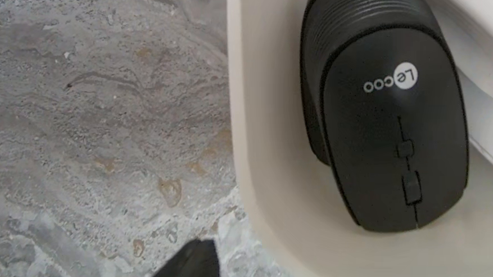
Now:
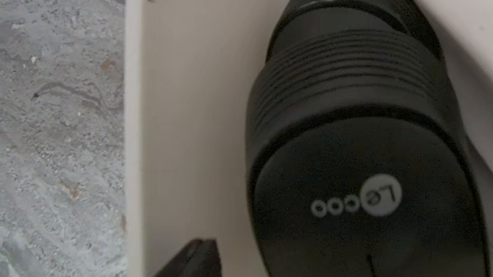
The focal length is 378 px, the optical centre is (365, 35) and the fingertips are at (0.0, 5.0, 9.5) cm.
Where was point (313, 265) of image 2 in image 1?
[361, 126]
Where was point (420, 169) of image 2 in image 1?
[427, 59]
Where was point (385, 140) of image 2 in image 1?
[406, 41]
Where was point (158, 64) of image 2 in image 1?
[247, 17]
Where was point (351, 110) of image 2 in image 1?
[385, 25]
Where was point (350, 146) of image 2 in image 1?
[385, 46]
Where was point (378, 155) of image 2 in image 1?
[402, 51]
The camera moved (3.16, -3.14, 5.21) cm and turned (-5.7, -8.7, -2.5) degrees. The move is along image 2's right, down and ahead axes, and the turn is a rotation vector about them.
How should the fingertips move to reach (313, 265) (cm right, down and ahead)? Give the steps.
Same point in image 1: (361, 126)
Lens distortion: small
Without the rotation = (361, 126) rotated by (5.7, 8.7, 2.5) degrees = (415, 89)
Disparity in y = 89 - 265 = -176 px
Pixels from centre = 89 - 35 = 54 px
Depth = (focal length * move down - pixels from centre * move ahead) / disparity = (378 * (-3.14) - 54 * 5.21) / (-176) = (-1186.92 - 281.34) / (-176) = -1468.26 / (-176) = 8.3 cm
Right of the camera ~ -1.1 cm
Down from the camera ~ 4.8 cm
From the fingertips = (right, down, depth) - fingertips = (-1.1, 4.8, 8.3) - (0.0, 5.0, 9.5) = (-1.1, -0.2, -1.2) cm
Between the fingers? yes
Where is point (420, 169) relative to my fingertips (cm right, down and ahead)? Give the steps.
Same point in image 1: (427, 59)
Lens distortion: small
Without the rotation = (427, 59) rotated by (5.7, 8.7, 2.5) degrees = (487, 26)
Disparity in y = 26 - 169 = -143 px
Pixels from centre = 26 - 35 = -9 px
Depth = (focal length * move down - pixels from centre * move ahead) / disparity = (378 * (-3.14) - (-9) * 5.21) / (-143) = (-1186.92 - (-46.89)) / (-143) = -1140.03 / (-143) = 8.0 cm
Right of the camera ~ 1.2 cm
Down from the camera ~ 2.6 cm
From the fingertips = (right, down, depth) - fingertips = (1.2, 2.6, 8.0) - (0.0, 5.0, 9.5) = (1.2, -2.4, -1.5) cm
Between the fingers? no
